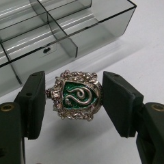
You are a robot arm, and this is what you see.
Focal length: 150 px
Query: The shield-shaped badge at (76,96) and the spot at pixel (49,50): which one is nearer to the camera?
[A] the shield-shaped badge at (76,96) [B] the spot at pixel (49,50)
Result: A
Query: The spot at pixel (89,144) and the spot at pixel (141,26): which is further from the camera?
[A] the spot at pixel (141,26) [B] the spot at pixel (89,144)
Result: A
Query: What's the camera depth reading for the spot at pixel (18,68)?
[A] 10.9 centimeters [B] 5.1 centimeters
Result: A
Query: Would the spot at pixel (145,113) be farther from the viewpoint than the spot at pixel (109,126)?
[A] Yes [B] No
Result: B
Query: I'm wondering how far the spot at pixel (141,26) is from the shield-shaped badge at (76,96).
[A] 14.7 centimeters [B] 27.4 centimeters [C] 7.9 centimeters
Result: A
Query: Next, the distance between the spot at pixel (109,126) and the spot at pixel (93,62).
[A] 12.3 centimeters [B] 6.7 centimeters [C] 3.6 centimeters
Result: B
